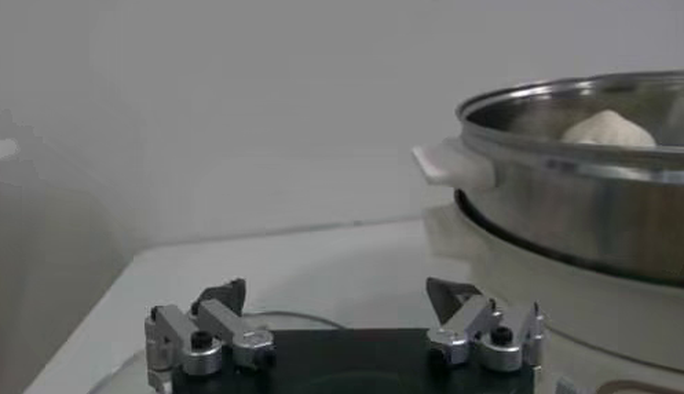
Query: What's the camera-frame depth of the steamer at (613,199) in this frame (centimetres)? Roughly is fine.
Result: 24 centimetres
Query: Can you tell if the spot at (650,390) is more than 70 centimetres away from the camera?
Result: no
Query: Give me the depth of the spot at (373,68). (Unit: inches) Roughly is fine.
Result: 25 inches
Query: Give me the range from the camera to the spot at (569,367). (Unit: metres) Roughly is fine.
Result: 0.29 metres
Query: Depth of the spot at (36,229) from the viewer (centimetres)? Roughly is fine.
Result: 68 centimetres
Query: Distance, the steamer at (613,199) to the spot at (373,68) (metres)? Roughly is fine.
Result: 0.45 metres
